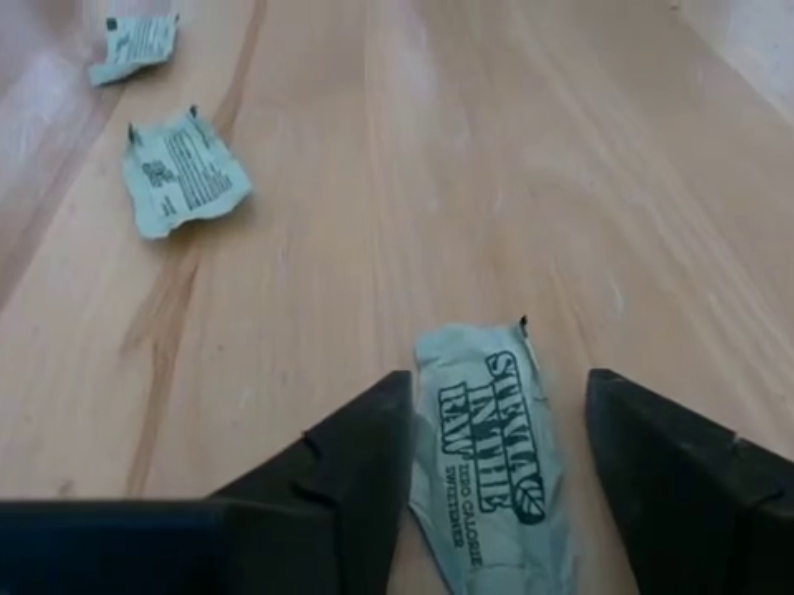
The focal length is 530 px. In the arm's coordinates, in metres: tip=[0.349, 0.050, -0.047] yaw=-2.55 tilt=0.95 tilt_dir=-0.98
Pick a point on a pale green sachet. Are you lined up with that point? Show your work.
Pale green sachet: pixel (184, 174)
Going straight down, the gripper lands at: (496, 400)
Error right in the image ≈ -0.095 m
Error up in the image ≈ 0.082 m
Image right, in the arm's axes = (cos(yaw), sin(yaw)) = (cos(-2.55), sin(-2.55)) = (-0.830, -0.558)
Image up, in the arm's axes = (-sin(yaw), cos(yaw)) = (0.558, -0.830)
Move = error right × image right + error up × image up = -0.095 × (-0.830, -0.558) + 0.082 × (0.558, -0.830) = (0.125, -0.015) m
New position = tip + move = (0.349, 0.050) + (0.125, -0.015) = (0.474, 0.035) m
Distance to move = √(0.125² + (-0.015)²) = 0.126 m
Lined up (within 0.02 m)? 0.126 ≥ 0.02, so no
